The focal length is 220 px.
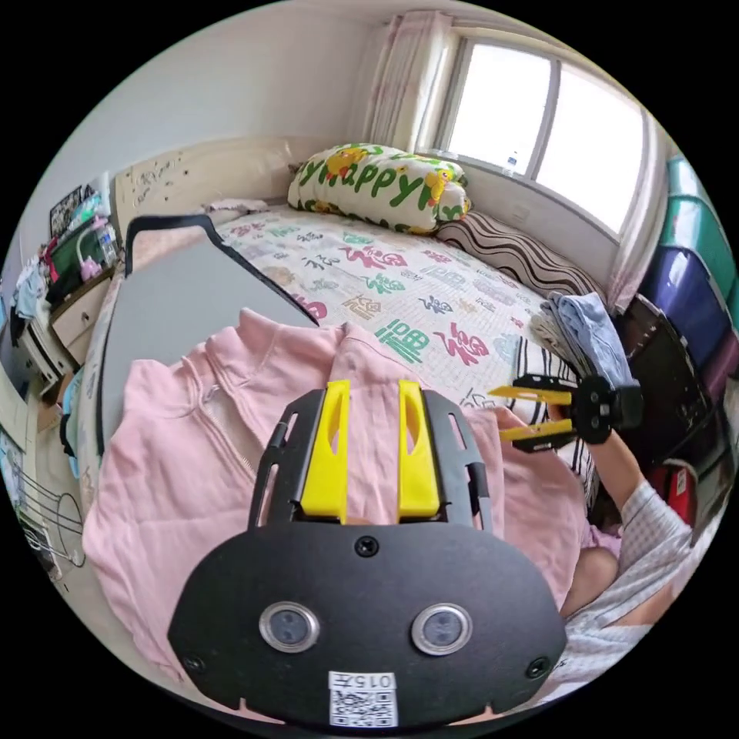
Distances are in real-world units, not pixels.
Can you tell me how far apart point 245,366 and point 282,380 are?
63 mm

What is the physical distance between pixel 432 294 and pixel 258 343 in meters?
0.452

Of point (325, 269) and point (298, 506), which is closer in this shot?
point (298, 506)

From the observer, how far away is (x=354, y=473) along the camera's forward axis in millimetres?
215

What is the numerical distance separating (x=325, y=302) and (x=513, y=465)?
1.515ft

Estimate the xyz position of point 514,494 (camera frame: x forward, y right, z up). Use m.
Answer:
(0.220, 0.185, -0.155)

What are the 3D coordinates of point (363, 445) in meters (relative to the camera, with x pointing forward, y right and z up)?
(0.238, -0.010, -0.079)

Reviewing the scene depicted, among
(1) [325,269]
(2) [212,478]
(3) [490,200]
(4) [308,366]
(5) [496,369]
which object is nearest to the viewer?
(2) [212,478]

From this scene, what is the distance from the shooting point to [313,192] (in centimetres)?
96.1

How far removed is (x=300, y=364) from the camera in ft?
0.971

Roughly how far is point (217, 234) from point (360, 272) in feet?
2.752

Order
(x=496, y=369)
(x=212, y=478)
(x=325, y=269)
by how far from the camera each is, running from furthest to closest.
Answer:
(x=325, y=269), (x=496, y=369), (x=212, y=478)

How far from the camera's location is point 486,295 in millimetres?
632

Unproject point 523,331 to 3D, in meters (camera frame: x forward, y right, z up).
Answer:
(0.533, 0.439, 0.130)

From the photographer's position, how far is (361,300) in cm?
47.2

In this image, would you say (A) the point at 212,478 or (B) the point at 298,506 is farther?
(A) the point at 212,478

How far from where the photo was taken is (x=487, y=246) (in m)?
0.897

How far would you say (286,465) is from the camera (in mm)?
72

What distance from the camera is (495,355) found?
43.2 centimetres

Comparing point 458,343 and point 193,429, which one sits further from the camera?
point 458,343

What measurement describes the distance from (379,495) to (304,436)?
0.160 meters

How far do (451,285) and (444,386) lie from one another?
0.417 meters

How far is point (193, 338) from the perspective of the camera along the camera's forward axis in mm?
320
